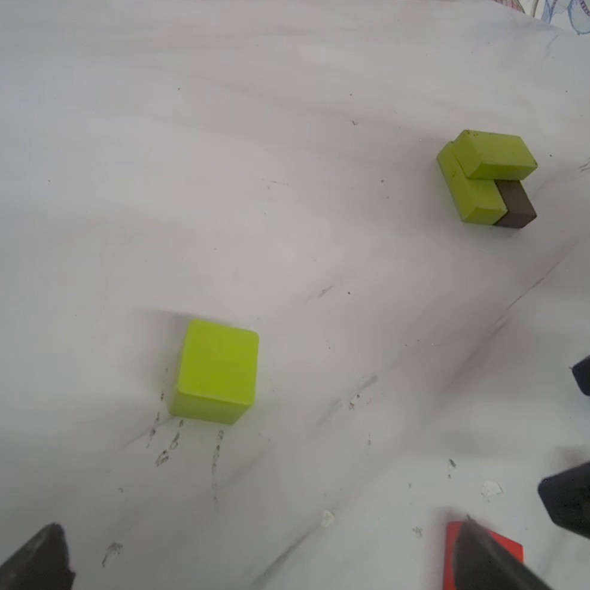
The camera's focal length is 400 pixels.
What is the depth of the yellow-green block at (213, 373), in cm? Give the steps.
Real size: about 3.0 cm
Endpoints: (180, 366), (254, 382)
Size in the image = sqrt((254 - 180)^2 + (382 - 366)^2) = 76 px
Depth = focal length * real size / size in the image = 400 * 3.0 / 76 = 15.8 cm
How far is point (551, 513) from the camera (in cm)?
14.3
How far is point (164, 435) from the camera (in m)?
0.17
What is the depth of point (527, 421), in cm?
23.4
